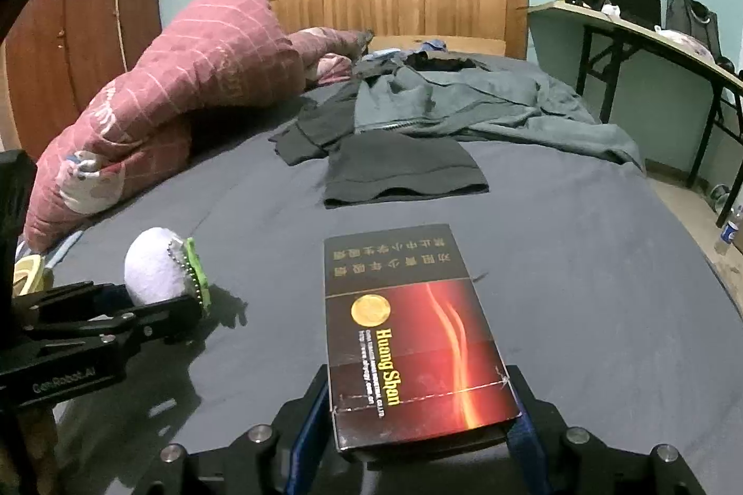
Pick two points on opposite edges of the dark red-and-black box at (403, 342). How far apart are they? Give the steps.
Physical size ≈ 5.2 cm
Edges: (328, 352), (489, 331)
Size in the image = √((489 − 328)² + (352 − 331)²) = 162 px
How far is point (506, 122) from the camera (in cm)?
34.8
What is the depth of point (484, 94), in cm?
41.2
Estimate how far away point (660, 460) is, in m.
0.055
